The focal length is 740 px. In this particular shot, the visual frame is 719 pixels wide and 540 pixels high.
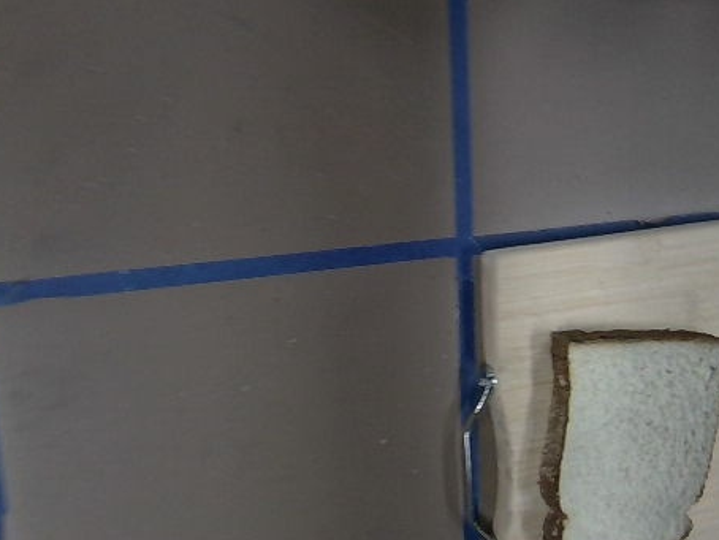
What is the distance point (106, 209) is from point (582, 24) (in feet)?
0.84

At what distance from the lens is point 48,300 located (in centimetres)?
33.2

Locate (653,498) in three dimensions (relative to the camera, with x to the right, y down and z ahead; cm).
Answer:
(16.7, 12.9, 41.2)

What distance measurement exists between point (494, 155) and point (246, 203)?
13.0cm

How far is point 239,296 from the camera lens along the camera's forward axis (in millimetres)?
356

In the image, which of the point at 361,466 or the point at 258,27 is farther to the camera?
the point at 361,466

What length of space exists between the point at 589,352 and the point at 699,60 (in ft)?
0.57

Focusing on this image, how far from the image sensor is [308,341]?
0.37m

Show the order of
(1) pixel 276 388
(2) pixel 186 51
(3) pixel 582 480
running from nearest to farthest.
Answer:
(2) pixel 186 51
(1) pixel 276 388
(3) pixel 582 480

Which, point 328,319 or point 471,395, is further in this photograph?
point 471,395

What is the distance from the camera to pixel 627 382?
39.4 cm

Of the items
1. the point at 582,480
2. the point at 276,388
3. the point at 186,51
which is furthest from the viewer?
the point at 582,480

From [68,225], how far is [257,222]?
0.08 meters

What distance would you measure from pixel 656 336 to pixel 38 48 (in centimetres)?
33.8

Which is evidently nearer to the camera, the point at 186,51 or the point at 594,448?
the point at 186,51

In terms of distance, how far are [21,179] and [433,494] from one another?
26.0 cm

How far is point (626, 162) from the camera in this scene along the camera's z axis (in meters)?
0.41

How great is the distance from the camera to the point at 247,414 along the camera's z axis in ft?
1.20

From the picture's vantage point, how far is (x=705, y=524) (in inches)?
17.41

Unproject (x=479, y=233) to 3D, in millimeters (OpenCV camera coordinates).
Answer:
(63, -19, 386)

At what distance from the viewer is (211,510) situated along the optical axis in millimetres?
365

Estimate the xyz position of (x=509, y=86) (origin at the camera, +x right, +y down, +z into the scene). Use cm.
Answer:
(7.6, -9.4, 38.0)

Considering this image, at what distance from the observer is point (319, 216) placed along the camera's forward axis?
36.1 centimetres
